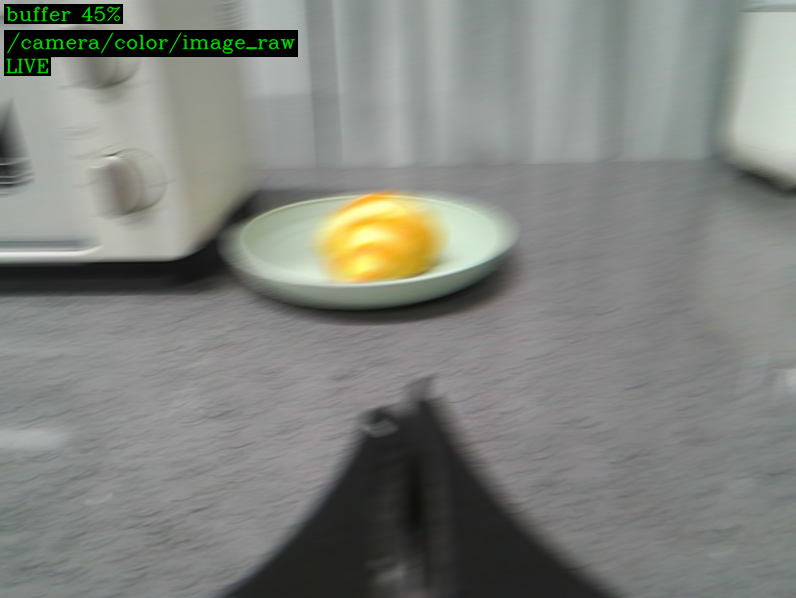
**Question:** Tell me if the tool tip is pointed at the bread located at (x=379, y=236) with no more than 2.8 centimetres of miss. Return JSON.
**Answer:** {"result": false}

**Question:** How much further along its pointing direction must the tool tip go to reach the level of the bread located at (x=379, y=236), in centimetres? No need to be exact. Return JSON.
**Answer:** {"result_cm": 28}

